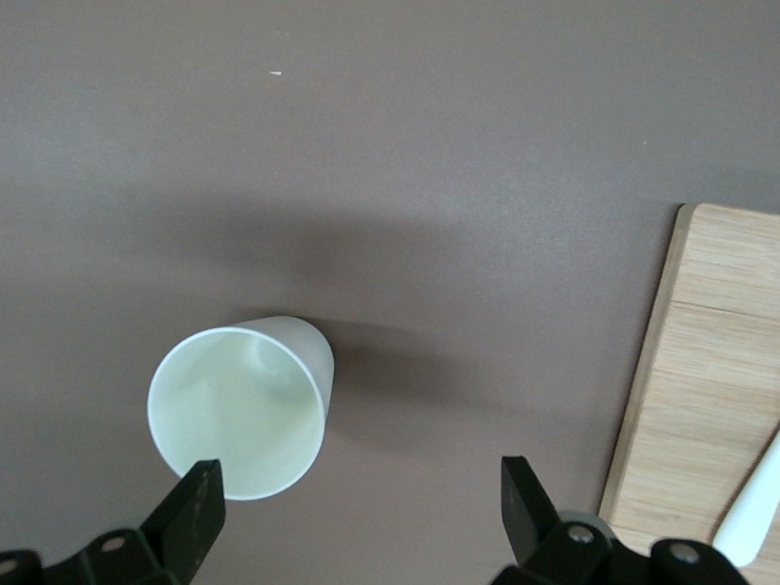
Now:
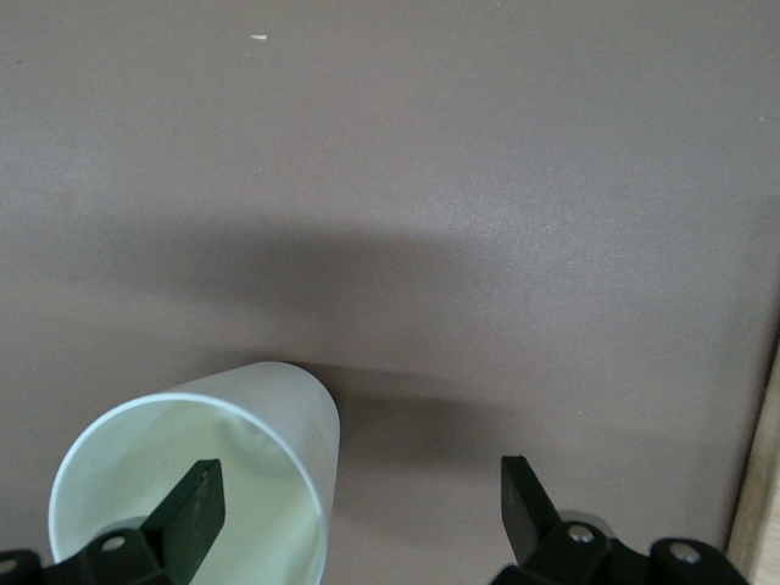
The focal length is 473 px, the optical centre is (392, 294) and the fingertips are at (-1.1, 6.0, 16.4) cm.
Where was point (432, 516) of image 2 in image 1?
[401, 431]
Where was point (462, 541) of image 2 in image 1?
[423, 450]
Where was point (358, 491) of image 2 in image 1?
[347, 413]
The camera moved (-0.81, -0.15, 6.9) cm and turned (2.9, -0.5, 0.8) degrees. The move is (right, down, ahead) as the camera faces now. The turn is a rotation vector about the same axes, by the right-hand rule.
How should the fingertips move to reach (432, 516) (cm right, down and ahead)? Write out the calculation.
Match in image 1: (401, 431)
Lens distortion: small
Corrected for the turn = (401, 431) rotated by (-2.9, 0.5, -0.8) degrees = (407, 457)
Parallax in y = 457 - 516 = -59 px
Pixels from centre = 457 - 294 = 163 px
Depth = (focal length * move down - pixels from centre * move ahead) / parallax = (473 * (-0.15) - 163 * 6.9) / (-59) = (-70.95 - 1124.7) / (-59) = -1195.65 / (-59) = 20.3 cm
Right of the camera = (x - centre x) * depth / focal length = (432 - 392) * 20.3 / 473 = 1.7 cm
Down from the camera = (y - centre y) * depth / focal length = (516 - 294) * 20.3 / 473 = 9.5 cm
Offset = (right, down, depth) - fingertips = (1.7, 9.5, 20.3) - (-1.1, 6.0, 16.4) = (2.8, 3.5, 3.9) cm
Would closing now pinch that exact spot? no
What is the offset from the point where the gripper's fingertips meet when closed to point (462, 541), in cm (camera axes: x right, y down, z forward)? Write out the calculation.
Match in image 1: (423, 450)
Lens distortion: small
Corrected for the turn = (423, 450) rotated by (-2.9, 0.5, -0.8) degrees = (430, 477)
Parallax in y = 477 - 541 = -64 px
Pixels from centre = 477 - 294 = 183 px
Depth = (focal length * move down - pixels from centre * move ahead) / parallax = (473 * (-0.15) - 183 * 6.9) / (-64) = (-70.95 - 1262.7) / (-64) = -1333.65 / (-64) = 20.8 cm
Right of the camera = (x - centre x) * depth / focal length = (462 - 392) * 20.8 / 473 = 3.1 cm
Down from the camera = (y - centre y) * depth / focal length = (541 - 294) * 20.8 / 473 = 10.9 cm
Offset = (right, down, depth) - fingertips = (3.1, 10.9, 20.8) - (-1.1, 6.0, 16.4) = (4.2, 4.9, 4.4) cm
Would closing now pinch that exact spot? no
